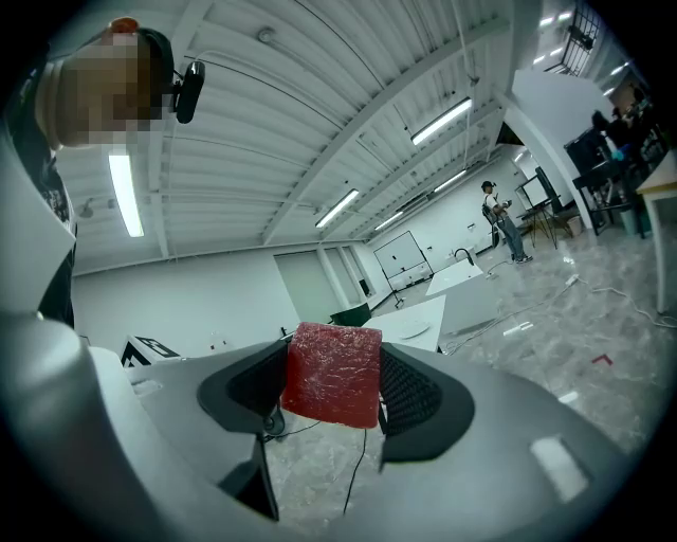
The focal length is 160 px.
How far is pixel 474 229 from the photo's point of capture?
13.055ft

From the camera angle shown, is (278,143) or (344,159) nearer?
(278,143)

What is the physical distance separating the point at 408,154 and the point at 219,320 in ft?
15.786

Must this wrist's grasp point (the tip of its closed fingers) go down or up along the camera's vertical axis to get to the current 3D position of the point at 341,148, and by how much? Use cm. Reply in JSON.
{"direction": "up", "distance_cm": 159.9}

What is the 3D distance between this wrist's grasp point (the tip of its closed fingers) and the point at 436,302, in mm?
1132

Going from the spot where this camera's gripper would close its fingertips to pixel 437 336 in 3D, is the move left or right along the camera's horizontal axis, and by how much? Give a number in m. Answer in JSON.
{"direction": "right", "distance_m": 0.435}

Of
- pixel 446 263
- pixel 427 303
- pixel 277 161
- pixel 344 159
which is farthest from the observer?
pixel 446 263

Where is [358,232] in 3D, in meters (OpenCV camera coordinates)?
(0.637, -1.150, 5.005)

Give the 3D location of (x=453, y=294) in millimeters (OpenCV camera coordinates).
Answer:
(1398, 322, 1682)

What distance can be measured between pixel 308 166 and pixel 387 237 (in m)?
3.570

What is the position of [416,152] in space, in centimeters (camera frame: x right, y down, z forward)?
(164.9, -243.7, 274.2)

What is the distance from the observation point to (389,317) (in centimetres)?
124.0

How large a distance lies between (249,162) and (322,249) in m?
3.303

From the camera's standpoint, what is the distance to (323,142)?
181.2 centimetres

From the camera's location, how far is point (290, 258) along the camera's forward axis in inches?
165.69

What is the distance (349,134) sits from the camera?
1.643 m

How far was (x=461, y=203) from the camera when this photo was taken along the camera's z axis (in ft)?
13.216

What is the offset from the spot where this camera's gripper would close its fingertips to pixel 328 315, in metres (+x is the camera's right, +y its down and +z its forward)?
(-0.259, 1.258, 4.166)

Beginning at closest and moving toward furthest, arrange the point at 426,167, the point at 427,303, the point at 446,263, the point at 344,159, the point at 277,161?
the point at 427,303 → the point at 277,161 → the point at 344,159 → the point at 426,167 → the point at 446,263

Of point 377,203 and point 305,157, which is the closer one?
point 305,157

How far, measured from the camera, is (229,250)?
274.6cm

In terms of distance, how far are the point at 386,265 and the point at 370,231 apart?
4.255ft

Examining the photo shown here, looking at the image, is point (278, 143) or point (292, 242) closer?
point (278, 143)

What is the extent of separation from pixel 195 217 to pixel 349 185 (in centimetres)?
282.2

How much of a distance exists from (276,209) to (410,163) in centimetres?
294.3

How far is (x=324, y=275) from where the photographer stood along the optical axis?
15.852 ft

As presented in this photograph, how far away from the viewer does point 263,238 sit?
3.313 m
